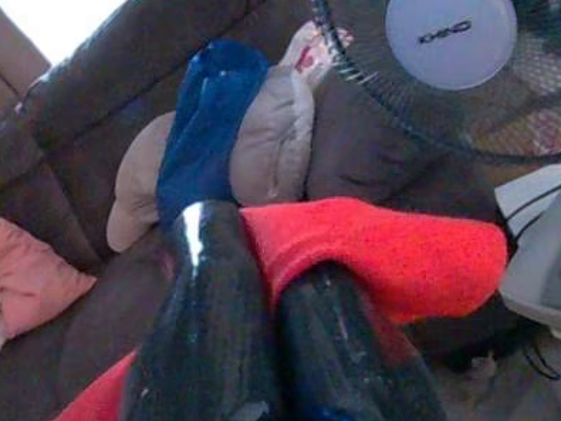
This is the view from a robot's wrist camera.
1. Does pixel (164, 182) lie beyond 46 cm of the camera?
Yes
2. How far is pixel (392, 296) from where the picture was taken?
Close to 7.7 cm.
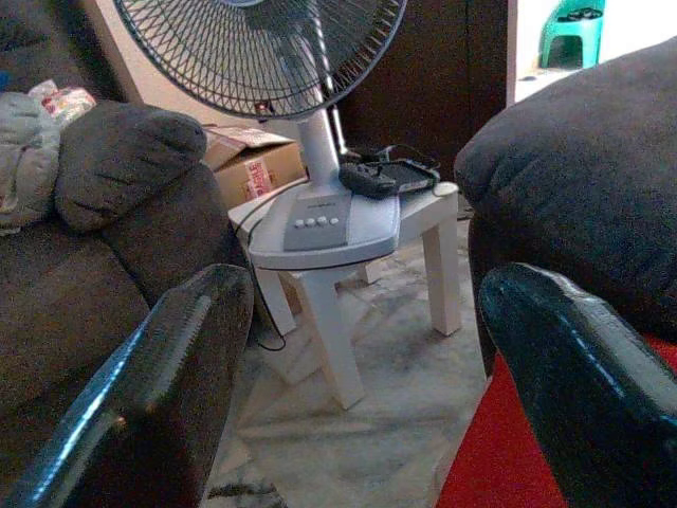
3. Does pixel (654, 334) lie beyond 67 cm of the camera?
No
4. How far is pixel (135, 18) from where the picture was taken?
Close to 47.1 cm.
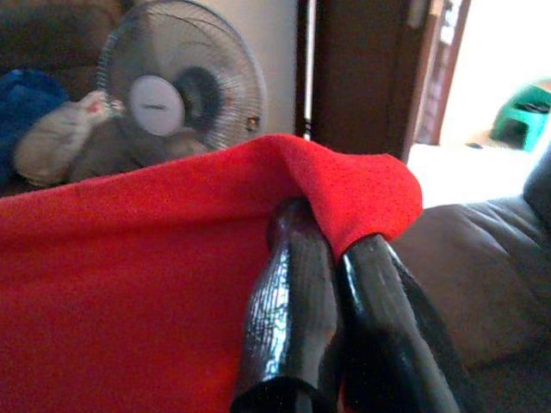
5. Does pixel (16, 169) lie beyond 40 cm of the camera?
Yes
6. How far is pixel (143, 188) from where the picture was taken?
Close to 9.9 cm.
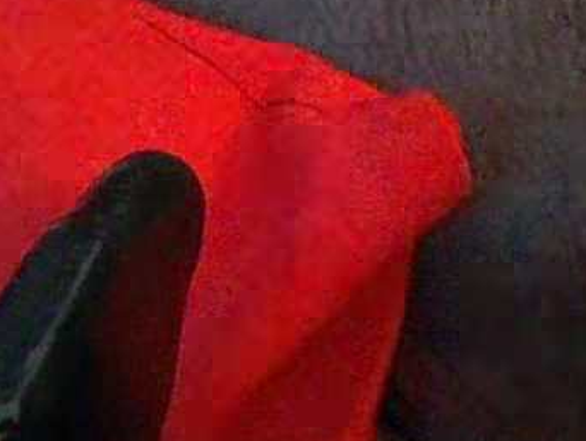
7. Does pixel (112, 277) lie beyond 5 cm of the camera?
Yes
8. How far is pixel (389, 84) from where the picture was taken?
Close to 14.9 cm.
